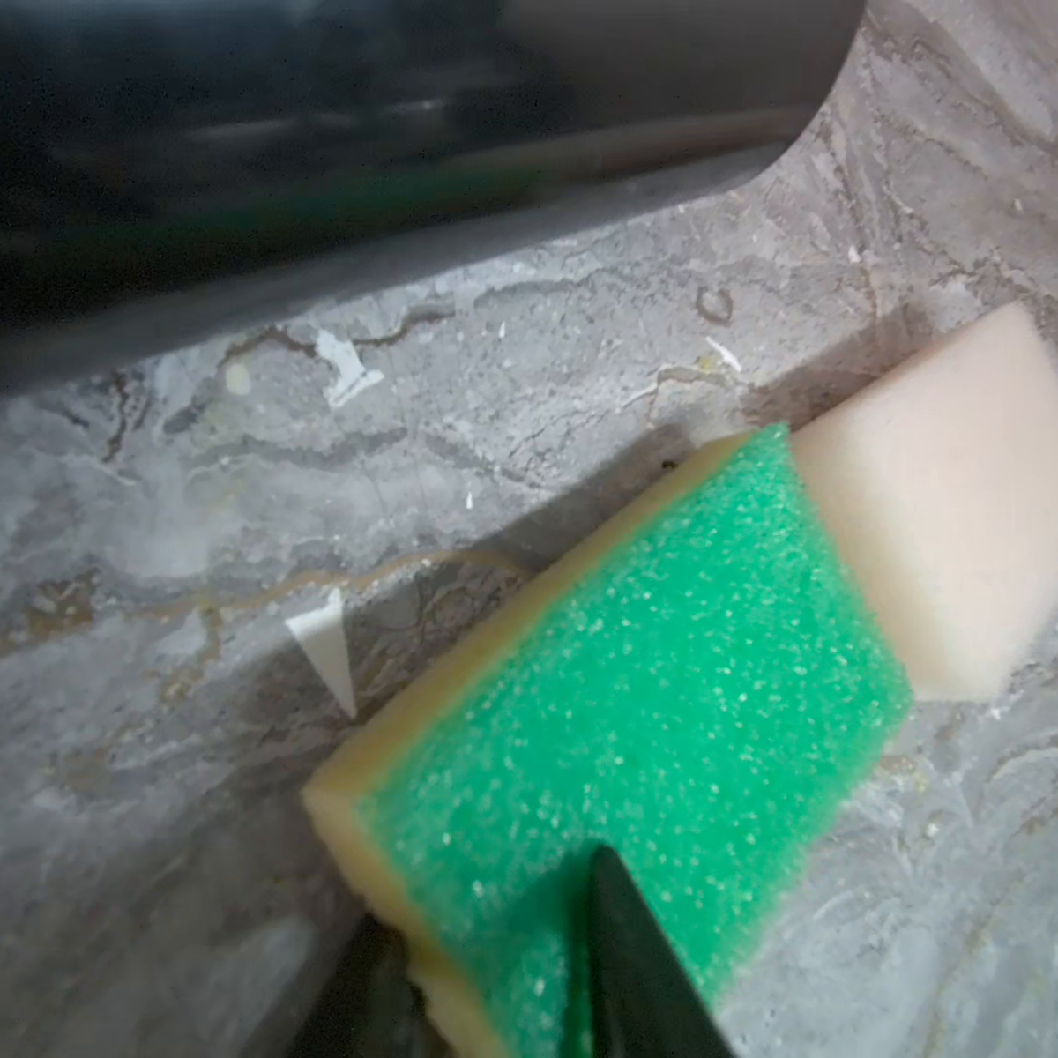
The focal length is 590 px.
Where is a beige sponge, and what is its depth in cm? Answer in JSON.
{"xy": [954, 514], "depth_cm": 14.4}
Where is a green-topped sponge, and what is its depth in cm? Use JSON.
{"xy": [636, 689], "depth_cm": 9.8}
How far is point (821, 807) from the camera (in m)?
0.112
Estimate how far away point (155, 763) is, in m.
0.087
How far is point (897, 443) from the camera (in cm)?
14.2
